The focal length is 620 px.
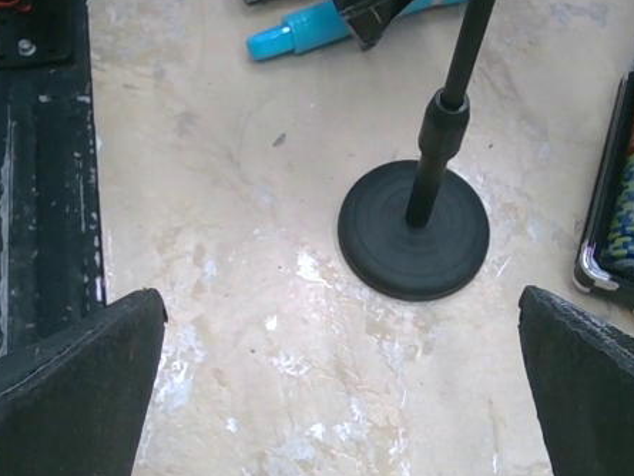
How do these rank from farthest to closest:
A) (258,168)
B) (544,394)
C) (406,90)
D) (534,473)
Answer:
(406,90) > (258,168) > (534,473) > (544,394)

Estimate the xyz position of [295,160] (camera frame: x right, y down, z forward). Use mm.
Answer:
(-16, -60, 482)

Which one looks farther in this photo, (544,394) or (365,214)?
(365,214)

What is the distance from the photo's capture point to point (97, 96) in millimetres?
510

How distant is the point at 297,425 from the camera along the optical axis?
39.3 centimetres

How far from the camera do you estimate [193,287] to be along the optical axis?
43.5 cm

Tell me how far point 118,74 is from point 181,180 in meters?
0.12

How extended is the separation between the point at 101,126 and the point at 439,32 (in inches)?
11.76

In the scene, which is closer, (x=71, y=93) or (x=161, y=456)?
(x=161, y=456)

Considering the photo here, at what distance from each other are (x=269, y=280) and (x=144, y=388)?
29.6 cm

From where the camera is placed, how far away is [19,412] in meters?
0.09

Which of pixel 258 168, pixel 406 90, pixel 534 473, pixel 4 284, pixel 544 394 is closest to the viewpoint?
pixel 544 394

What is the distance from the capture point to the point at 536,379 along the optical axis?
5.62 inches

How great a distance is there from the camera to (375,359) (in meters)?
0.41

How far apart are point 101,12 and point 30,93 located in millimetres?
104

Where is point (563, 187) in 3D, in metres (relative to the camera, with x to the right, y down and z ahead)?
(0.192, -0.039, 0.471)

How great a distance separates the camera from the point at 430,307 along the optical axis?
42.8 centimetres

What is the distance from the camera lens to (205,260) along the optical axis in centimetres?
44.4

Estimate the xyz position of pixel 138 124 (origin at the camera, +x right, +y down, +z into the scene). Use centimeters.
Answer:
(-14.1, -9.0, 49.7)

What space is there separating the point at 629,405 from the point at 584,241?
345 millimetres

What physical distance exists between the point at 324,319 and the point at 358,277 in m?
0.04

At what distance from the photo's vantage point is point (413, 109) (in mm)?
504

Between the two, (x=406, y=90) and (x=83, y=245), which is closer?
(x=83, y=245)
